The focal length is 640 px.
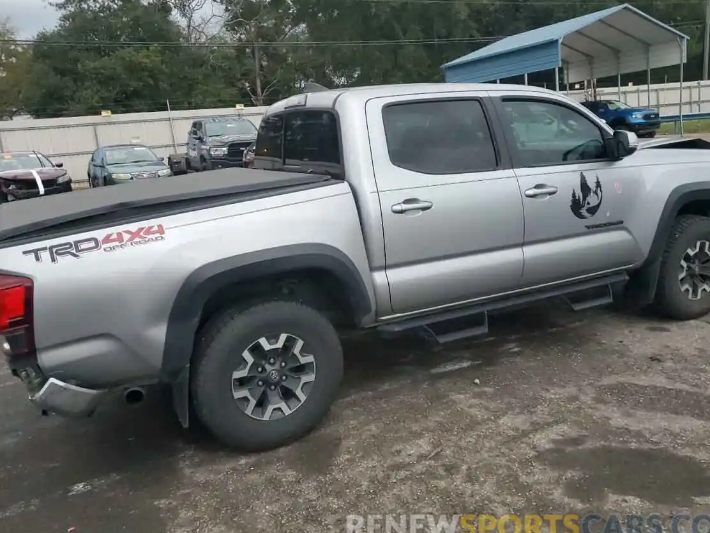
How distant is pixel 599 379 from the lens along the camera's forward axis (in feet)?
13.8

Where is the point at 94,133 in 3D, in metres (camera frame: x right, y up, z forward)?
(-10.57, 5.37, 26.00)

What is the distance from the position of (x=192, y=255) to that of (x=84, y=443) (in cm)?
155

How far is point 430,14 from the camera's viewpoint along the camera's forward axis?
43.6m

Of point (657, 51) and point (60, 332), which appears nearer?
point (60, 332)

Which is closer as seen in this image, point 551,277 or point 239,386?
point 239,386

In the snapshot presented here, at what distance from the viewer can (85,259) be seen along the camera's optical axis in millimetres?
2954

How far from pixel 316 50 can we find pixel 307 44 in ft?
2.57

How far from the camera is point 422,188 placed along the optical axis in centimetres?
386

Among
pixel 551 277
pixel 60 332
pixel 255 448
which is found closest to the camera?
pixel 60 332

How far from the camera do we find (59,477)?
137 inches

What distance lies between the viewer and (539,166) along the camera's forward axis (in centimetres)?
432

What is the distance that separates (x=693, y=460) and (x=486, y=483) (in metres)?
1.05

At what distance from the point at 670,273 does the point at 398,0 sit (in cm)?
4196

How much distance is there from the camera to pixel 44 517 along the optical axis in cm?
312

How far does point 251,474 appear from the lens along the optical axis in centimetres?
338

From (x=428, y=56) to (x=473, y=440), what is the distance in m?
44.1

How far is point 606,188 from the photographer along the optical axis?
4.52 metres

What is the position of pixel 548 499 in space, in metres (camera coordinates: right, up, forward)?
(0.90, -1.08, 3.00)

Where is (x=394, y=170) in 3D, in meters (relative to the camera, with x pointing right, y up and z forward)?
(0.23, 0.57, 3.81)

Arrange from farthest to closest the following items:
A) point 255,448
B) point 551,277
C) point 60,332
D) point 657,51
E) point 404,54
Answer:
point 404,54 → point 657,51 → point 551,277 → point 255,448 → point 60,332

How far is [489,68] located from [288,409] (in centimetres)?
2073

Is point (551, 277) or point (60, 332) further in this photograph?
point (551, 277)
